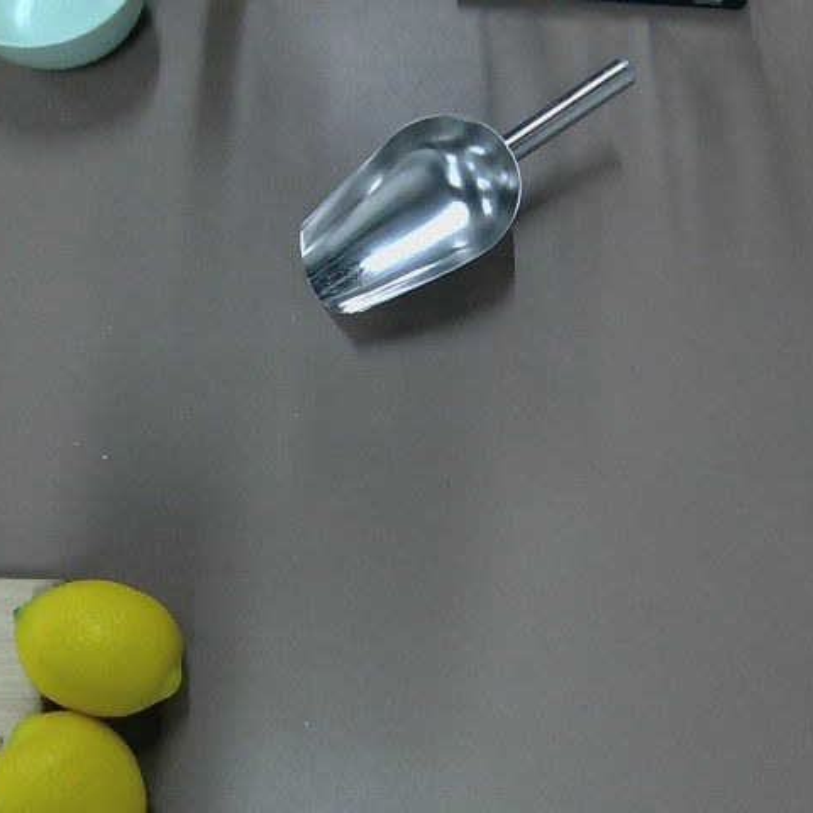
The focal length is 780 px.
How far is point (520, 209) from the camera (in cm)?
52.4
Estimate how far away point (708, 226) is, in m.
0.527
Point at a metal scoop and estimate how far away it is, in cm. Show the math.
Pixel: (436, 195)
Opposite edges: (420, 121), (510, 222)
Span in the image = √((510 - 420)² + (222 - 121)²) = 135 px
True span ≈ 8.7 cm
Distance from the camera = focal length · true span / span in the image = 780 · 8.7 / 135 = 50.3 cm
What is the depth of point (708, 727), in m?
0.456
